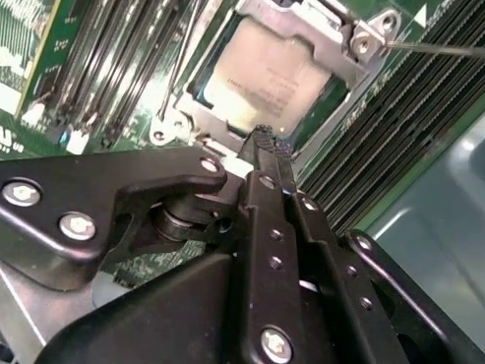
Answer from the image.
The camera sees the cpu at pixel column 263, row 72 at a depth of 16 cm.
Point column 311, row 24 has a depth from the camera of 15 cm.
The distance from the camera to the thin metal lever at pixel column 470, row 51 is 16 cm.
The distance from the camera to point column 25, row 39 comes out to 16 cm.
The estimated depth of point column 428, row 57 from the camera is 16 cm.
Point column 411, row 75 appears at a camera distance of 17 cm.
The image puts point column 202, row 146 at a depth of 18 cm.
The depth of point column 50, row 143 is 18 cm.
